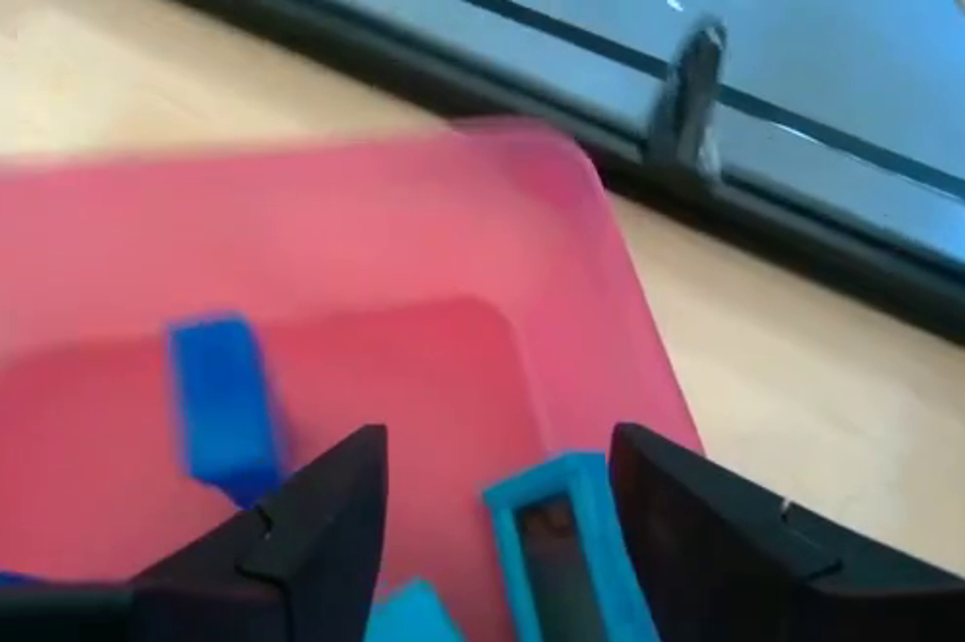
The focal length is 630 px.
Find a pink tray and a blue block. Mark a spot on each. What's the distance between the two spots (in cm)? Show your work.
Pink tray: at (414, 254), depth ≈ 19.5 cm
Blue block: at (215, 350), depth ≈ 13.0 cm
Gap in the image plane ≈ 4.8 cm
Depth gap = 19.5 - 13.0 = 6.5 cm
Straight-line distance = √(gap in the image plane² + depth gap²) = √(4.8² + 6.5²) = 8.1 cm
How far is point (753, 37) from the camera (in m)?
0.321
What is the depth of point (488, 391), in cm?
20.2
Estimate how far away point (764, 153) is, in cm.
23.9
